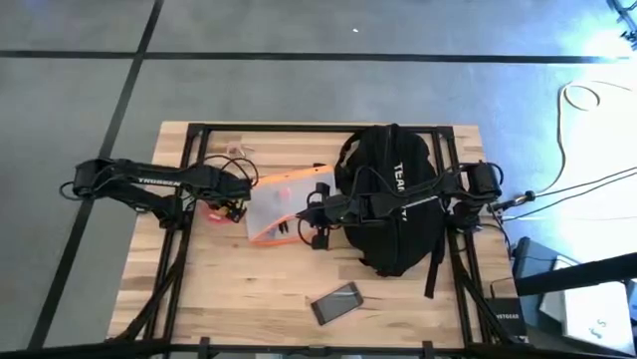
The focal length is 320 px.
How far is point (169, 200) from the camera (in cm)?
91.1
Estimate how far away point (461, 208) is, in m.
0.907
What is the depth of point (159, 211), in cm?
88.8
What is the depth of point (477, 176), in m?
0.697
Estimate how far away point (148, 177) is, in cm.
71.3
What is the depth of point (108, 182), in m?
0.685
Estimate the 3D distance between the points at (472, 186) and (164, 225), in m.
0.839
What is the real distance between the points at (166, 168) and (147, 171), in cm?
4.1
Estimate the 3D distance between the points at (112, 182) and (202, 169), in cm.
19.1
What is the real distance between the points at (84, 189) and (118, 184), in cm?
6.7
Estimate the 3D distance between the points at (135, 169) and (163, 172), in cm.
5.7
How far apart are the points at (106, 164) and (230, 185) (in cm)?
28.4
